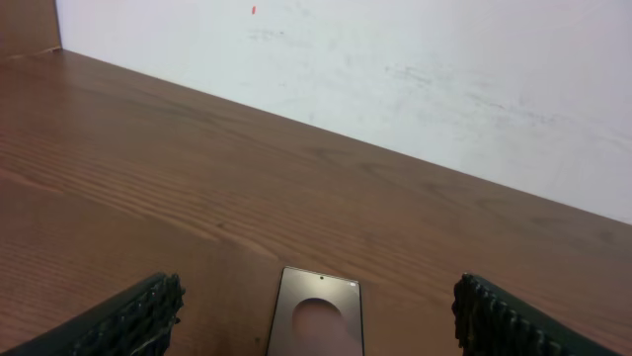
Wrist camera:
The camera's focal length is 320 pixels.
Operator: Using depth, how far is the spot at x=448, y=110 from the spot at x=573, y=95? Tell me briefly.
Robot: Between the spot at x=448, y=110 and the spot at x=573, y=95, the distance is 203 millimetres.
Operator: Give an estimate of the distance between the spot at x=280, y=219 and the spot at x=431, y=255. Tell me briefly.
Robot: Going straight from the spot at x=280, y=219 to the spot at x=431, y=255 covers 187 millimetres.
Operator: Depth to the spot at x=285, y=213, please. Tell me briefly.
Robot: The distance from the camera to the spot at x=285, y=213 is 382 millimetres.
Operator: Any idea how far the spot at x=532, y=76 is from the spot at x=123, y=97? Tell me briefly.
Robot: Measured in 3D, the distance from the spot at x=532, y=76 to the spot at x=123, y=97 is 674 millimetres.
